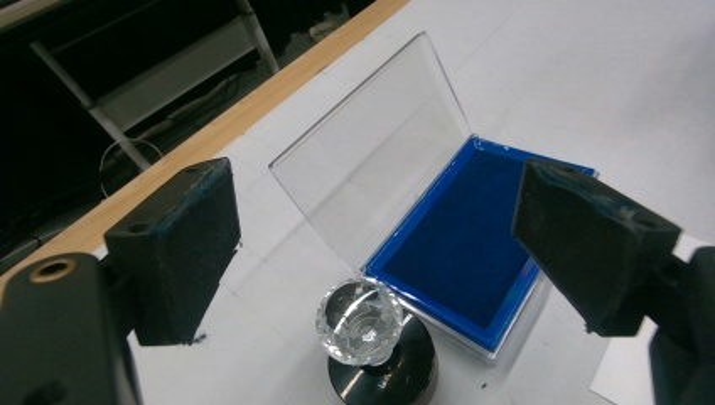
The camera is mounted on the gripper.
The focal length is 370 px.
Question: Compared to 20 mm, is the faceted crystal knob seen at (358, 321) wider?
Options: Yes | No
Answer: Yes

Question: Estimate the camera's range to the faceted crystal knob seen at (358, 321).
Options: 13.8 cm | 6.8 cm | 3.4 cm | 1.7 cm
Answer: 13.8 cm

